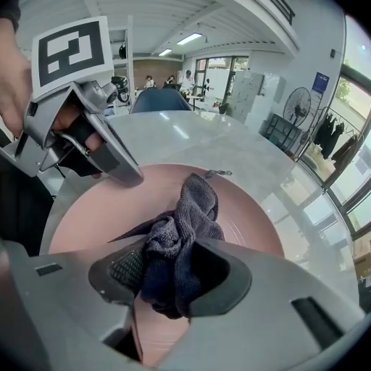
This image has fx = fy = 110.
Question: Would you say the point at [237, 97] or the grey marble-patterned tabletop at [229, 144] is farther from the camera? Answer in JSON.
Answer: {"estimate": "point at [237, 97]"}

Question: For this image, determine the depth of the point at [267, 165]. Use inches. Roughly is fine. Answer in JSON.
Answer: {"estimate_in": 11}

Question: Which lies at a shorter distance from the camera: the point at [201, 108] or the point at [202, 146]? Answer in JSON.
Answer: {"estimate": "point at [202, 146]"}

